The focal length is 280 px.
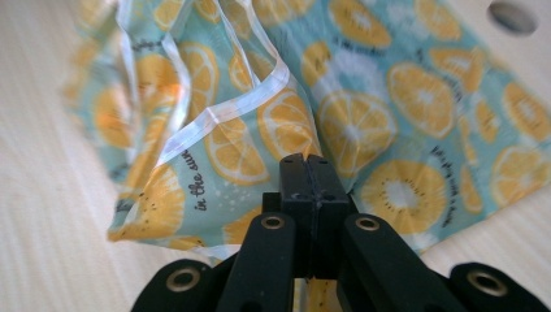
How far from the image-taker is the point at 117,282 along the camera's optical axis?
16.3cm

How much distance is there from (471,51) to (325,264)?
0.840 feet

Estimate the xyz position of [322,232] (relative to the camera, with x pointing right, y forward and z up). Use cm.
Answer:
(1.3, 7.8, -2.1)

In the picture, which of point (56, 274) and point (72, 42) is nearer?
point (56, 274)

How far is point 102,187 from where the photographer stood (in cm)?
18.5

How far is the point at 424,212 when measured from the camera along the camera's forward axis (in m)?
0.178

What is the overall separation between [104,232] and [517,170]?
280 mm

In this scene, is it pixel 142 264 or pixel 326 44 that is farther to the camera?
pixel 326 44

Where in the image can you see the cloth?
(260, 130)

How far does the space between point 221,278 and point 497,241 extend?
19.9 centimetres

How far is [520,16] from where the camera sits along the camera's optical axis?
0.888ft

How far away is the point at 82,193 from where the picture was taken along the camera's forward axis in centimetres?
18.3

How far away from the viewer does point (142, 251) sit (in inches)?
6.71

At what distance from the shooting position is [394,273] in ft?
0.175

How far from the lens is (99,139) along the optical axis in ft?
0.628

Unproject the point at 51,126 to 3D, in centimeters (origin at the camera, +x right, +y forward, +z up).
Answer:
(-15.9, 19.9, 2.1)

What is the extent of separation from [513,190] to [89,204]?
0.932 ft
